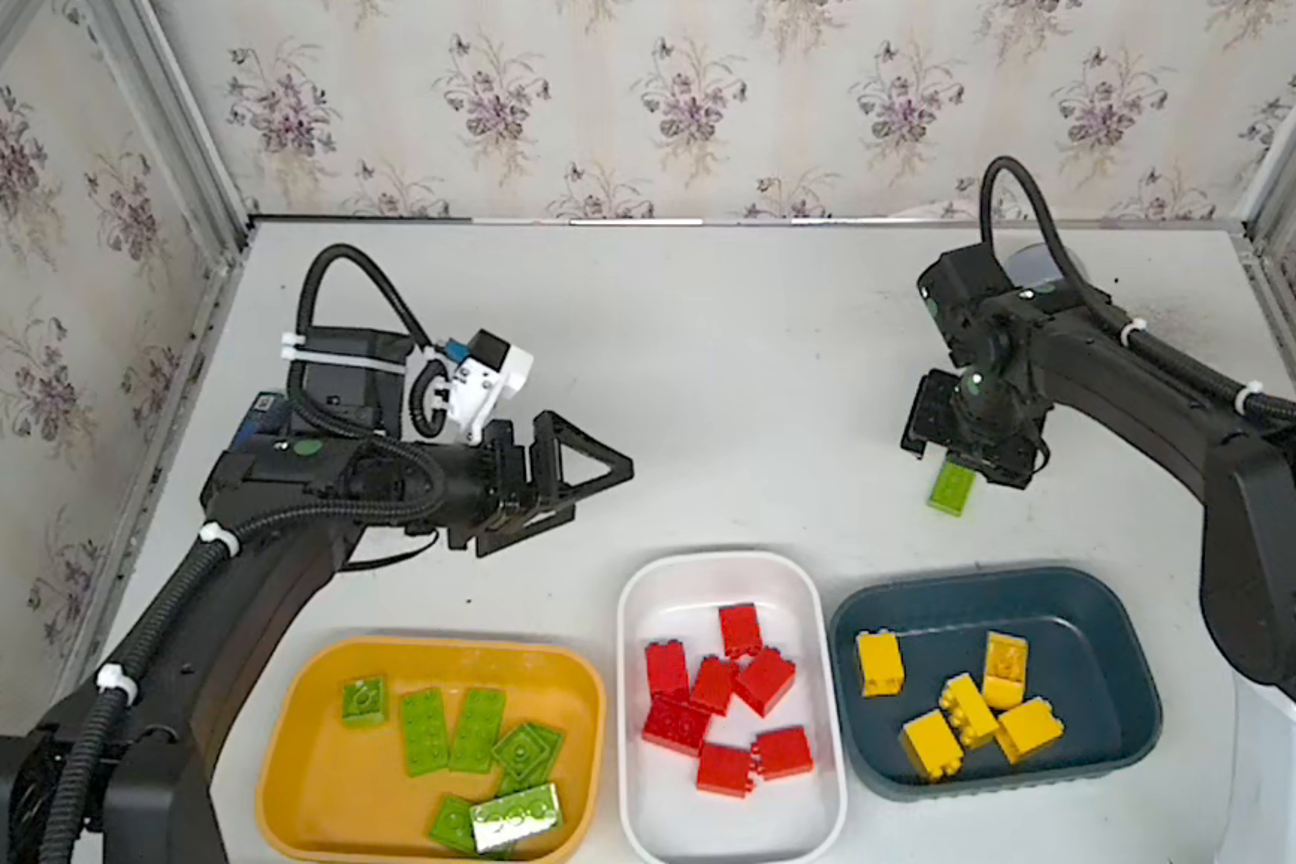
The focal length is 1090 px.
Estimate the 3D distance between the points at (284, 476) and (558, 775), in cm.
37.5
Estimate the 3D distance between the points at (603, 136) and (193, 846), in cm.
89.4
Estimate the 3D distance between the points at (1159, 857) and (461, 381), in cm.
62.5
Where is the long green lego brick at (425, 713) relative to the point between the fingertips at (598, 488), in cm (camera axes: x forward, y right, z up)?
6.4, -14.5, -18.8
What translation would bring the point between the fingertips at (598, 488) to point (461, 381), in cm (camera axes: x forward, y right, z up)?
-2.4, -9.5, 7.9
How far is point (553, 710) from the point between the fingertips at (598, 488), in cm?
20.9
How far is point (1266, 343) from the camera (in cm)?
116.4
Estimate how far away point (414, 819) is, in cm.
81.9
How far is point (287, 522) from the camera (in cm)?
56.2
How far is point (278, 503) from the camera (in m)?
0.572
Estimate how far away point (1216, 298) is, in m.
1.205
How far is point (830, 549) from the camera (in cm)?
98.3
